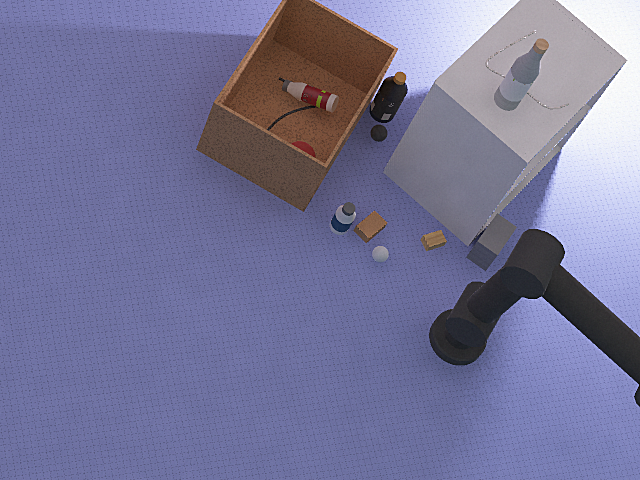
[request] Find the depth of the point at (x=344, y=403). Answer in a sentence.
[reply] Measured from the camera, the point at (x=344, y=403) is 3.98 metres away.
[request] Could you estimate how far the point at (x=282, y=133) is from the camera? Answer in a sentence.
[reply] From the lens, the point at (x=282, y=133) is about 4.26 metres away.
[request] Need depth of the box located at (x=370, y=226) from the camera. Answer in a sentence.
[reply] Judging by eye, the box located at (x=370, y=226) is 4.18 metres from the camera.
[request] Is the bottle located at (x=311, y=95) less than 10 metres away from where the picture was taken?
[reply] yep
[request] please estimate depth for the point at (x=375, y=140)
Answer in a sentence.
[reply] The z-distance from the camera to the point at (x=375, y=140) is 4.31 metres.
